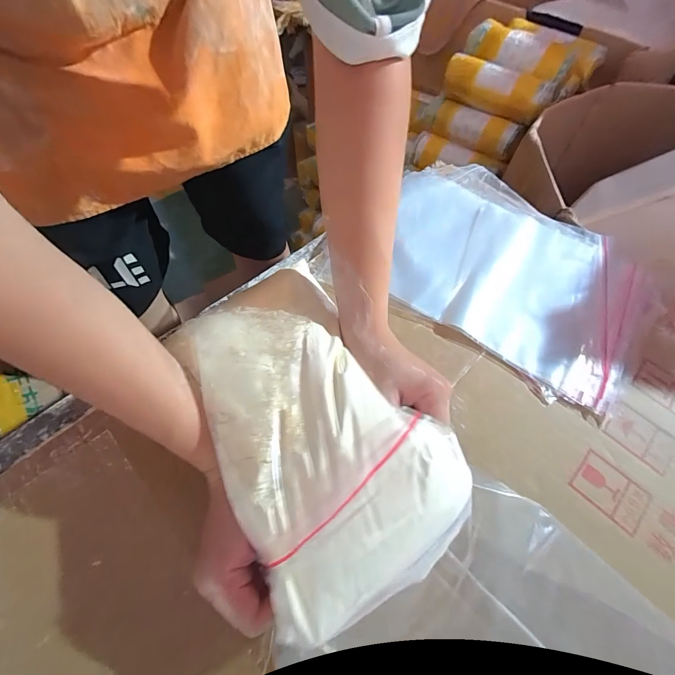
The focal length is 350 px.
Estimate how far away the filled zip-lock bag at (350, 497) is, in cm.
26.2
